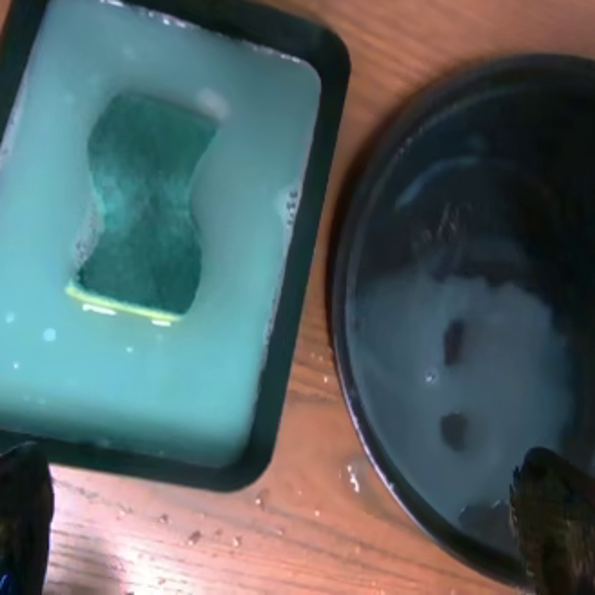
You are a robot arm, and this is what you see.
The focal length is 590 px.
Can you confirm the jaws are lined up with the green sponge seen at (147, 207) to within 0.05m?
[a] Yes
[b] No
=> [b]
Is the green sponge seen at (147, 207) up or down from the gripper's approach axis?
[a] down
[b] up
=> [a]
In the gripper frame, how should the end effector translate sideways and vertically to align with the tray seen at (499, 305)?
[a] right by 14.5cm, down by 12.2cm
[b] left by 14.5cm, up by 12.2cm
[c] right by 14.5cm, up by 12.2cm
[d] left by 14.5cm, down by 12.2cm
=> [a]
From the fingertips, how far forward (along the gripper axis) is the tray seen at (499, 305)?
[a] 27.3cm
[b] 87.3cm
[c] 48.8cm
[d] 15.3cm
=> [a]
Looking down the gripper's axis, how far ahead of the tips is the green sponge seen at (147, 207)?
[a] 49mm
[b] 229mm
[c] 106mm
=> [b]
